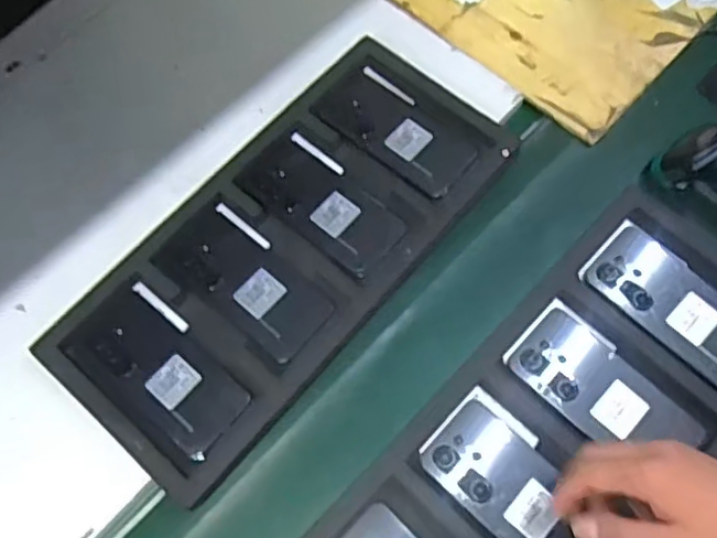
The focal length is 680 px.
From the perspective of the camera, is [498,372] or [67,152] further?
[67,152]

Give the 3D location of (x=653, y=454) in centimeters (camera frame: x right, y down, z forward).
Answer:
(20.0, 12.6, 45.7)

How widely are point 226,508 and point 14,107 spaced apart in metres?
0.526

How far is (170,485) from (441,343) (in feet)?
0.955

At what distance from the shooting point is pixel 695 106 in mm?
770

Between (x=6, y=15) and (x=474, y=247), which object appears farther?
(x=6, y=15)

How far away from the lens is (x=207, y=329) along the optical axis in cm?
66.9

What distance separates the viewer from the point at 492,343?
0.631m

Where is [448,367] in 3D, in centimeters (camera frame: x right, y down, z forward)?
(9.3, 10.2, 70.4)

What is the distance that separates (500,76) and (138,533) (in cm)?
61.4

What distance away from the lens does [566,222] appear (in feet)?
2.390

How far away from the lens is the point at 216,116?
797mm

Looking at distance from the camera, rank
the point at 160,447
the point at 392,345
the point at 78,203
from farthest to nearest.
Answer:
the point at 78,203 → the point at 392,345 → the point at 160,447

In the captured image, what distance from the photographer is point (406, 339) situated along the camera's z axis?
0.690 m

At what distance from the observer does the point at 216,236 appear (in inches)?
27.63

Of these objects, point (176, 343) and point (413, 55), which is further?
point (413, 55)

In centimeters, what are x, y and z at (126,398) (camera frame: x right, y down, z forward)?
(-21.4, 12.0, 64.0)

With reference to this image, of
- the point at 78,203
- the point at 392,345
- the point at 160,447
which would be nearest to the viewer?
the point at 160,447

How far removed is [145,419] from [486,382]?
31.1cm

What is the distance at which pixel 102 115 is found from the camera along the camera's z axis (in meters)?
0.810

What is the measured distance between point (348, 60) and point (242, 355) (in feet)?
1.177

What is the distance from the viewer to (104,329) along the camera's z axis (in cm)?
66.6

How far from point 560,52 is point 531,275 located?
0.924 ft
